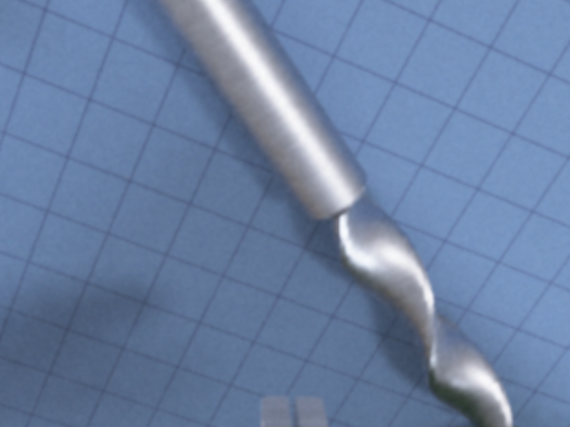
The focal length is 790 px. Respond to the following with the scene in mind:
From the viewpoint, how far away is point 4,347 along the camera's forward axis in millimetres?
149

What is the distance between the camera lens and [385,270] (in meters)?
0.136

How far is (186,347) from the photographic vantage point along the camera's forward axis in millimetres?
152

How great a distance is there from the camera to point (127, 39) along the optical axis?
4.87 inches

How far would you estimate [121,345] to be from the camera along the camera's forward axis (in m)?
0.150

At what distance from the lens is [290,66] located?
11.9 cm

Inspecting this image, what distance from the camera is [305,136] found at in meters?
0.121
